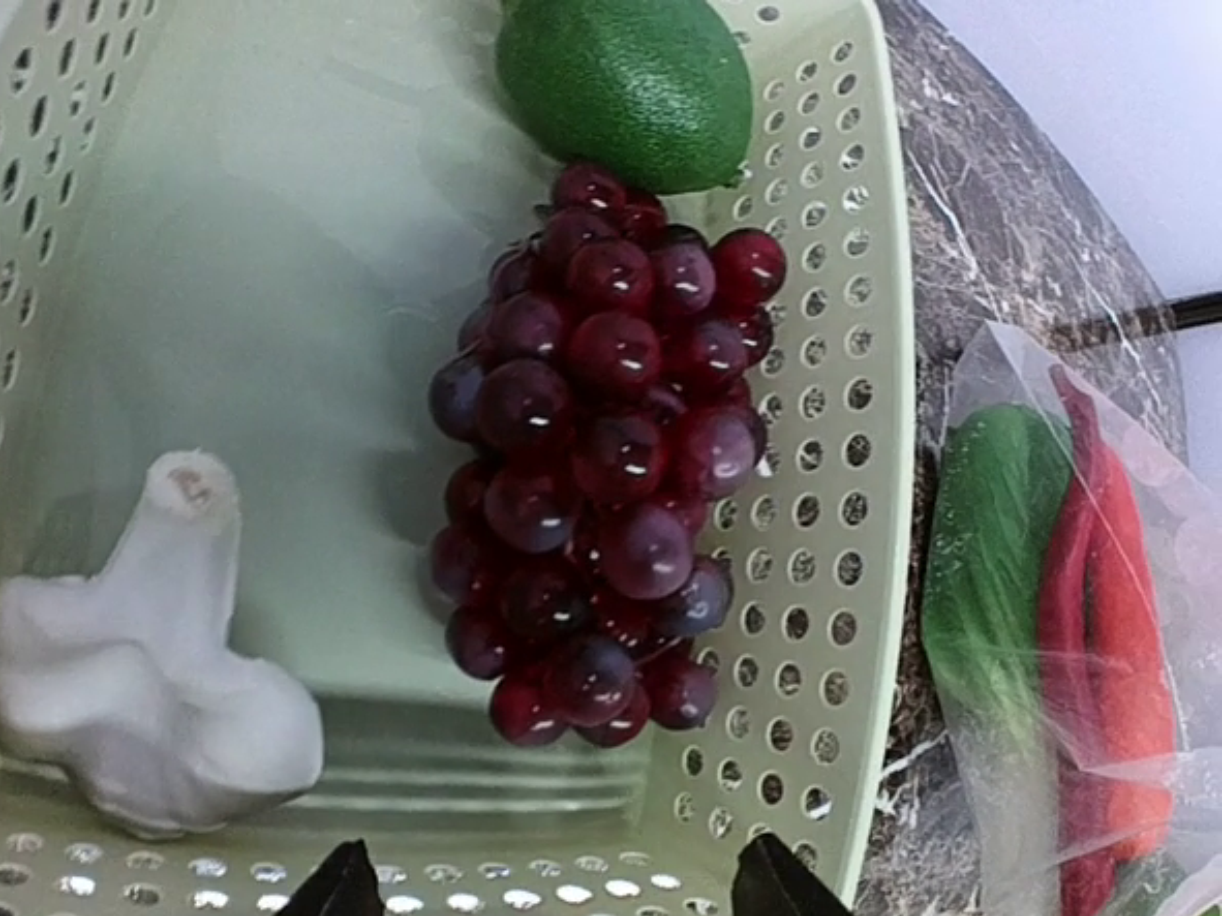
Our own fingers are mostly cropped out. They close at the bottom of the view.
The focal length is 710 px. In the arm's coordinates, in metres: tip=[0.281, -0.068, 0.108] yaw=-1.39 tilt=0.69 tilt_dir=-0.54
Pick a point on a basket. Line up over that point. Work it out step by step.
Basket: pixel (180, 232)
Spot straight below the gripper: (381, 734)
Error right in the picture ≈ -0.056 m
Error up in the picture ≈ 0.130 m
Picture right, in the arm's axes = (cos(yaw), sin(yaw)) = (cos(-1.39), sin(-1.39)) = (0.180, -0.984)
Picture up, in the arm's axes = (-sin(yaw), cos(yaw)) = (0.984, 0.180)
Move = error right × picture right + error up × picture up = -0.056 × (0.180, -0.984) + 0.130 × (0.984, 0.180) = (0.118, 0.079) m
New position = tip + move = (0.281, -0.068) + (0.118, 0.079) = (0.399, 0.011) m
Length of the move = √(0.118² + 0.079²) = 0.142 m
Lined up before moving (within 0.02 m)? 0.142 ≥ 0.02, so no
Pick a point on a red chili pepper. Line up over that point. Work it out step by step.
Red chili pepper: pixel (1063, 656)
Spot straight below the gripper: (381, 734)
Error right in the picture ≈ 0.236 m
Error up in the picture ≈ 0.000 m
Picture right, in the arm's axes = (cos(yaw), sin(yaw)) = (cos(-1.39), sin(-1.39)) = (0.180, -0.984)
Picture up, in the arm's axes = (-sin(yaw), cos(yaw)) = (0.984, 0.180)
Move = error right × picture right + error up × picture up = 0.236 × (0.180, -0.984) + 0.000 × (0.984, 0.180) = (0.042, -0.232) m
New position = tip + move = (0.281, -0.068) + (0.042, -0.232) = (0.323, -0.300) m
Length of the move = √(0.042² + (-0.232)²) = 0.236 m
Lined up before moving (within 0.02 m)? 0.236 ≥ 0.02, so no
